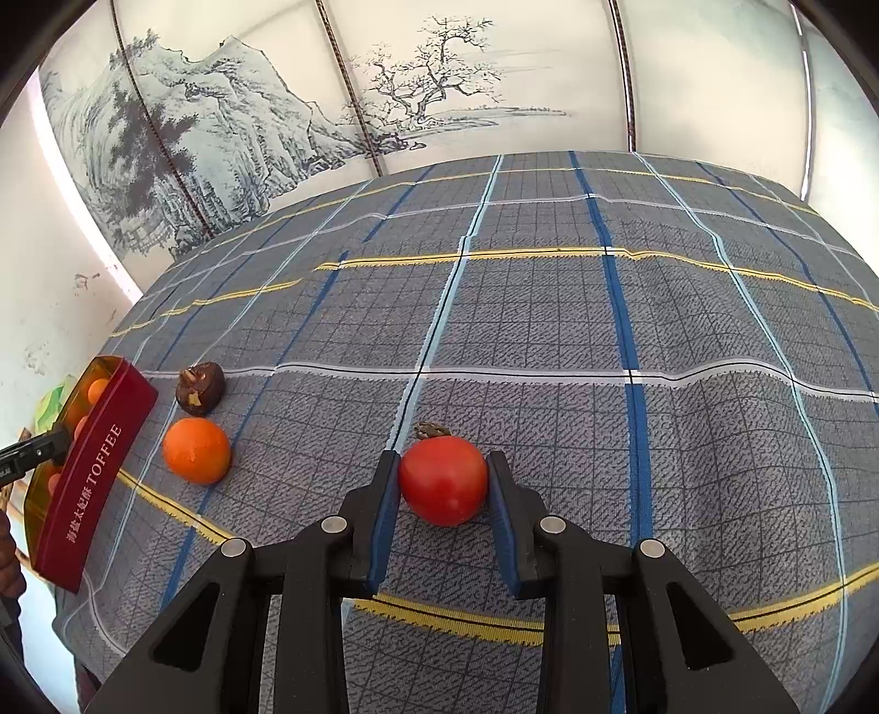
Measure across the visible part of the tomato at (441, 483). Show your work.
True size ≈ 3.2 cm
Edge pixels: (425, 521), (462, 437)
Size in pixels = √((462 - 425)² + (521 - 437)²) = 92 px
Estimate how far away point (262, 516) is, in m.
0.136
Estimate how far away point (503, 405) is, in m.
0.150
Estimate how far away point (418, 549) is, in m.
0.116
